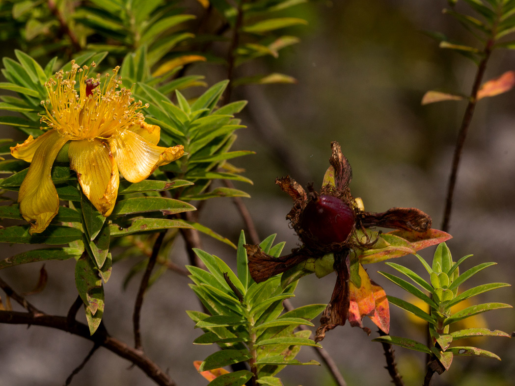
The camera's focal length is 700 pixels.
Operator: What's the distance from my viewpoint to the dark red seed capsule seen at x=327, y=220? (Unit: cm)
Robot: About 17.5 centimetres.
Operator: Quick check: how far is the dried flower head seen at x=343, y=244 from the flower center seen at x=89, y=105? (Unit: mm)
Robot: The distance is about 80 millimetres.
